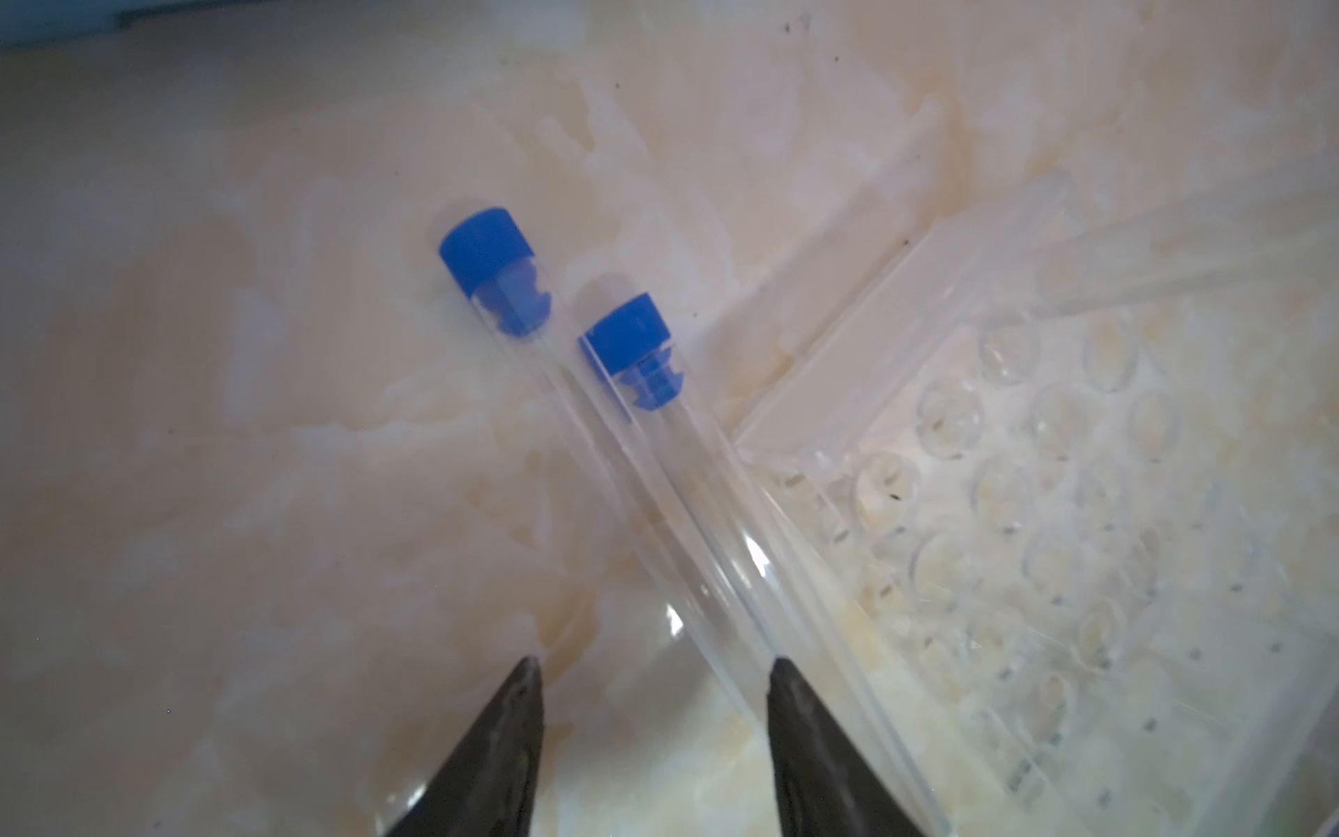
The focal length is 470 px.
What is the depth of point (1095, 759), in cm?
13.9
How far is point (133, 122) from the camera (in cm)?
8.4
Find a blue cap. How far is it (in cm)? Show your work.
Location: (630, 335)
Edges: (613, 311), (666, 403)
Size in the image = √((666 - 613)² + (403 - 311)²) = 106 px
Real size ≈ 2.1 cm
Depth = focal length × real size / size in the image = 470 × 2.1 / 106 = 9.3 cm
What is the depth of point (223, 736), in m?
0.09
